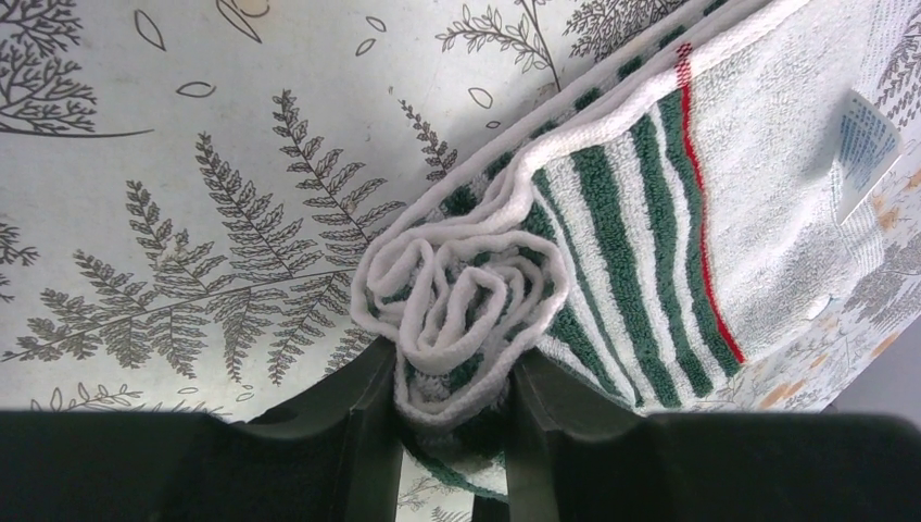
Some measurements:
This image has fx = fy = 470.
What forward distance along the tool axis separates the fingertips from the towel located at (641, 249)?
(A) 1.0 inches
(B) 2.1 inches

(A)

Please say distance from gripper finger tip until the small white care label located at (871, 140).
(A) 6.6 inches
(B) 32.8 inches
(C) 11.2 inches
(D) 19.2 inches

(A)

What lateral offset separates the towel located at (641, 249) from the gripper's fingertips?
(A) left 2.5 inches
(B) right 2.5 inches

(B)

